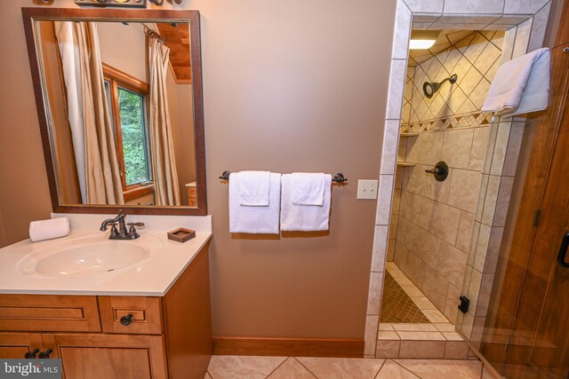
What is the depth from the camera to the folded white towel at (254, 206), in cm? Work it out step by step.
Edge pixels: (254, 170), (254, 234)
Physical size across the line of sight ≈ 33.7 cm
Apparent size = 234 - 170 = 64 px
Focal length ≈ 240 px
Depth = focal length × physical size / apparent size = 240 × 33.7 / 64 = 126.4 cm
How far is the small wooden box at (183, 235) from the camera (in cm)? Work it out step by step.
Edge pixels: (168, 232), (194, 237)
Physical size across the line of sight ≈ 13.6 cm
Apparent size = √((194 - 168)² + (237 - 232)²) = 26 px
Depth = focal length × physical size / apparent size = 240 × 13.6 / 26 = 125.5 cm
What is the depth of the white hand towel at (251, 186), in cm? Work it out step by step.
Edge pixels: (232, 174), (270, 174)
Physical size across the line of sight ≈ 19.8 cm
Apparent size = 270 - 232 = 38 px
Depth = focal length × physical size / apparent size = 240 × 19.8 / 38 = 125.1 cm
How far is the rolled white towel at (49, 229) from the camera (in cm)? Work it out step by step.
Edge pixels: (28, 232), (69, 226)
Physical size across the line of sight ≈ 21.1 cm
Apparent size = √((69 - 28)² + (232 - 226)²) = 41 px
Depth = focal length × physical size / apparent size = 240 × 21.1 / 41 = 123.5 cm
